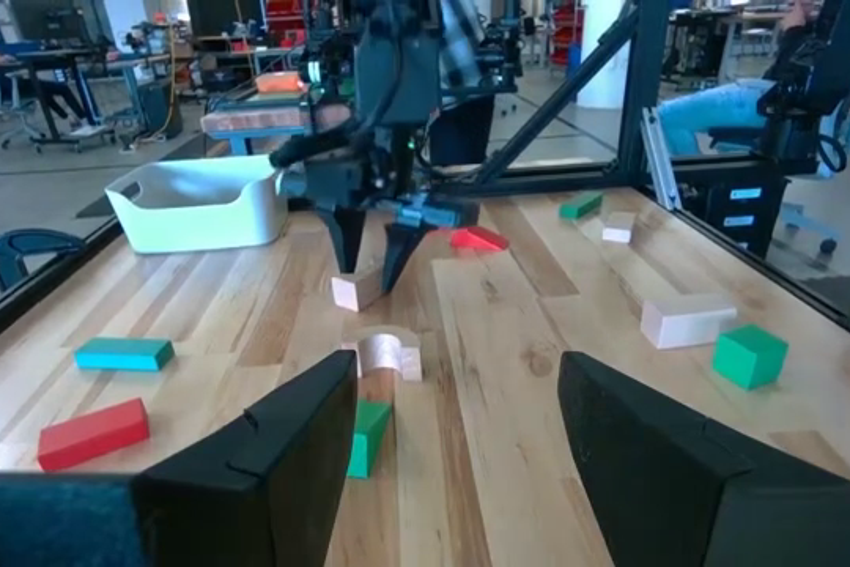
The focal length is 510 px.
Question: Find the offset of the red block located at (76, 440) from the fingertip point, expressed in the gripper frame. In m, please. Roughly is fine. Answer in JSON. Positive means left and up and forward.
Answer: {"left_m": 0.23, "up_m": -0.14, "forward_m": 0.17}

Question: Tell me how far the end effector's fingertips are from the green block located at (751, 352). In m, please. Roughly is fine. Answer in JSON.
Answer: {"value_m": 0.32}

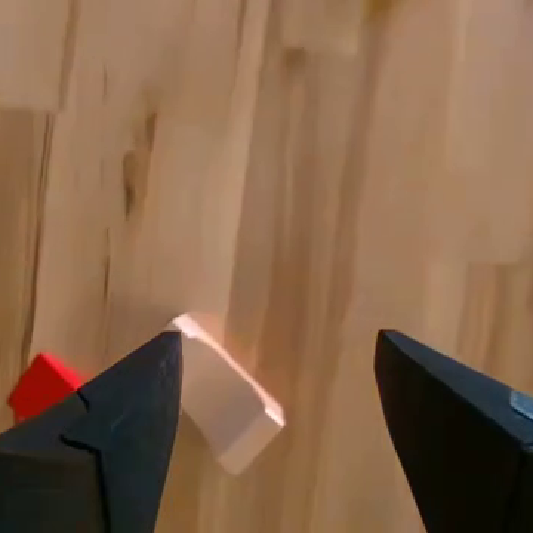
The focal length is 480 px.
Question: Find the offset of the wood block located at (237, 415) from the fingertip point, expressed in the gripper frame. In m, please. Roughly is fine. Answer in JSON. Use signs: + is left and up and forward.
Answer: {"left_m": 0.01, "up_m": -0.08, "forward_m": 0.07}

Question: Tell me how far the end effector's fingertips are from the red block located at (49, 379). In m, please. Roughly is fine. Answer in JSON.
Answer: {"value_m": 0.15}

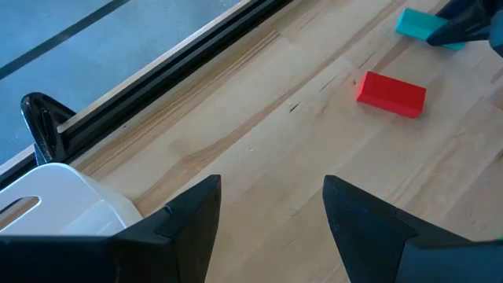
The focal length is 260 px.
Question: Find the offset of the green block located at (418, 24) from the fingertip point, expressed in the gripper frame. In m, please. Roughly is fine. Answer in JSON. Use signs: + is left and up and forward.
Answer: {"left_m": -0.17, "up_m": 0.08, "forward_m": 0.22}

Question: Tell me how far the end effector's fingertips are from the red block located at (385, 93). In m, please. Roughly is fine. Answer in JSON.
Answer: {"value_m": 0.20}

